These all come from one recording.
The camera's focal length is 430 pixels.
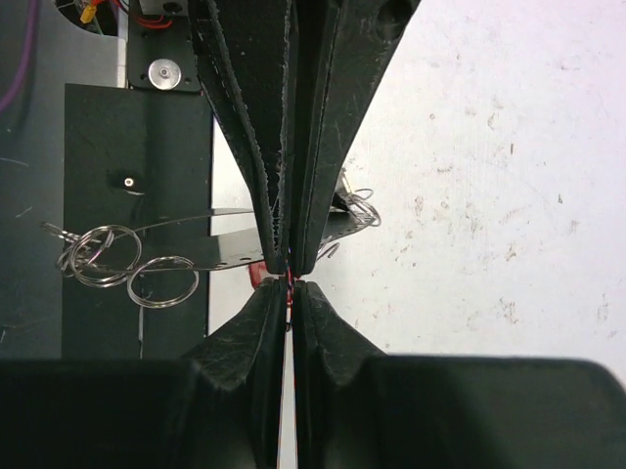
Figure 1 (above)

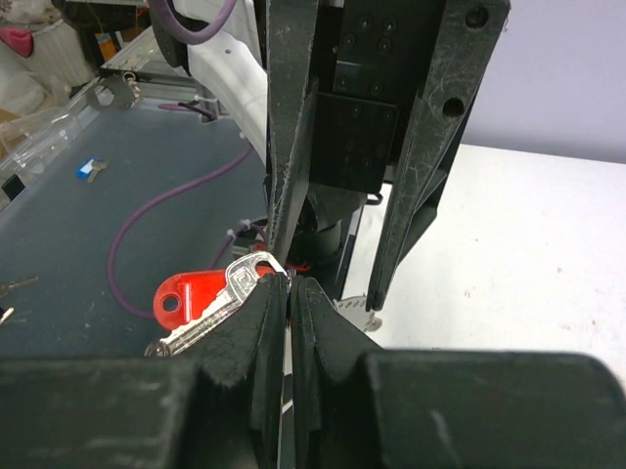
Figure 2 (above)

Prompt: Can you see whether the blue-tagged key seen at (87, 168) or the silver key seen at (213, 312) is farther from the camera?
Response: The blue-tagged key.

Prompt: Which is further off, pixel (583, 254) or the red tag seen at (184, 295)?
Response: Pixel (583, 254).

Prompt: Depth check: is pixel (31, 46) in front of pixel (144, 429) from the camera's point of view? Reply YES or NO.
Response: NO.

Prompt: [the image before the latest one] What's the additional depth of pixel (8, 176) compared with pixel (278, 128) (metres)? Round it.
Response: 0.26 metres.

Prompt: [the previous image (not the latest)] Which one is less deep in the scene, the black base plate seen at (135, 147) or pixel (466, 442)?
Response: Pixel (466, 442).

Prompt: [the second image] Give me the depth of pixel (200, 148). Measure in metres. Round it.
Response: 0.68 metres.

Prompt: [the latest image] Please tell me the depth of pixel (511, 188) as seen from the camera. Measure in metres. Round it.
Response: 0.61 metres.

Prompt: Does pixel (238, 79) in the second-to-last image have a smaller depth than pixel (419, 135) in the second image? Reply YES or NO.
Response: YES.

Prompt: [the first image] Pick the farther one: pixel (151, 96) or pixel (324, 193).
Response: Pixel (151, 96).

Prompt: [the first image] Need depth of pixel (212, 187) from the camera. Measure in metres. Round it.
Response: 0.42 metres.

